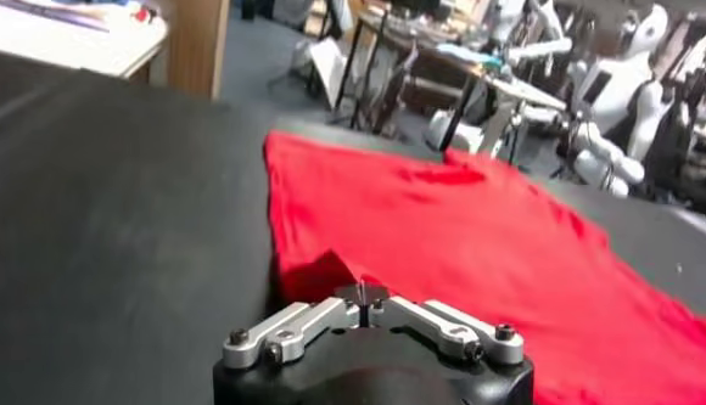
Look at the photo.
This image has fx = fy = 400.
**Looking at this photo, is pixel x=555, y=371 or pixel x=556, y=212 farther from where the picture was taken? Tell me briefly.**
That's pixel x=556, y=212.

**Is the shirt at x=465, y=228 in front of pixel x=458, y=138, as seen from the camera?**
yes

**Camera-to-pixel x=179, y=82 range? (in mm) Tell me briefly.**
Pixel x=179, y=82 sits about 1107 millimetres away.

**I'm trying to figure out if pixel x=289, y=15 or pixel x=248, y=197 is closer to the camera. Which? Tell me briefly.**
Pixel x=248, y=197 is nearer the lens.

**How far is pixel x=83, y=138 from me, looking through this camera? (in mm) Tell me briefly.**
Close to 425 millimetres.

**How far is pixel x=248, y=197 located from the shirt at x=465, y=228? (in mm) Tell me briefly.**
Looks like 277 millimetres.

